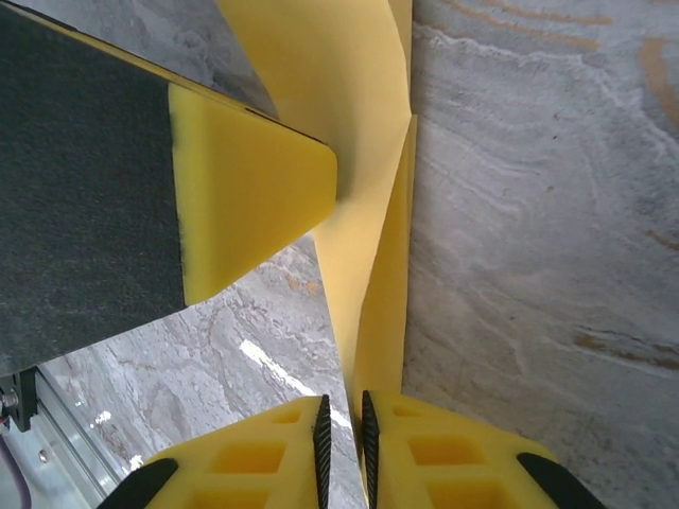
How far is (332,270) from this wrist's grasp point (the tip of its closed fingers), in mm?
34

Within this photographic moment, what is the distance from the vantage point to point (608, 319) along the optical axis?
7.3 cm

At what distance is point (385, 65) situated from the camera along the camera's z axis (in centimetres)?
8.7

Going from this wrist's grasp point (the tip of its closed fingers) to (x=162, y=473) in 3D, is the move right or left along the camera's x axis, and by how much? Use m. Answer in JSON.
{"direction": "left", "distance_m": 0.027}

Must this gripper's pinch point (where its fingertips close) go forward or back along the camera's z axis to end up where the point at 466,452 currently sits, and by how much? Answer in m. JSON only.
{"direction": "back", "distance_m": 0.024}

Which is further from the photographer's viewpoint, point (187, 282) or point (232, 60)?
point (232, 60)

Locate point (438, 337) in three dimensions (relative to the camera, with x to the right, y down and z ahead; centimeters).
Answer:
(2.2, 1.9, 9.5)

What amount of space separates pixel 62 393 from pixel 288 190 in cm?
28.3

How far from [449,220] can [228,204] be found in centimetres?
4.6

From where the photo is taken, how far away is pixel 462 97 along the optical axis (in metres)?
0.082

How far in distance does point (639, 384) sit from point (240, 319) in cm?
10.9

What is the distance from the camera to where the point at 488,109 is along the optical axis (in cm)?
7.9

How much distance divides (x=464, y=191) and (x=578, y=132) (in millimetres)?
23

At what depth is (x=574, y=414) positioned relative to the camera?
80mm

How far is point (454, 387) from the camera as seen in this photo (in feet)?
0.311

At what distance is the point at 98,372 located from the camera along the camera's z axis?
0.743 ft

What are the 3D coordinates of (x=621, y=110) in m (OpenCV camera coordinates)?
(0.046, -0.023, 0.067)

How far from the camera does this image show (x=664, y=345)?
6.9cm

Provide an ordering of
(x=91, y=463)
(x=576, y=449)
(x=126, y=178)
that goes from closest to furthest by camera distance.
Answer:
(x=126, y=178), (x=576, y=449), (x=91, y=463)

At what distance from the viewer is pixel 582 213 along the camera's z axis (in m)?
0.073

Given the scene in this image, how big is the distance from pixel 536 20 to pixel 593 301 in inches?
2.00

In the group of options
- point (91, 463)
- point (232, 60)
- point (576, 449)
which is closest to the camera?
point (576, 449)

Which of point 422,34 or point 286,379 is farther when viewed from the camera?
point 286,379

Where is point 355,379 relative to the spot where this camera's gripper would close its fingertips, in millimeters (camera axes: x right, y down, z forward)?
(3, -5, 6)

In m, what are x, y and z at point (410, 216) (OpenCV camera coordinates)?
(0.015, -0.009, 0.093)
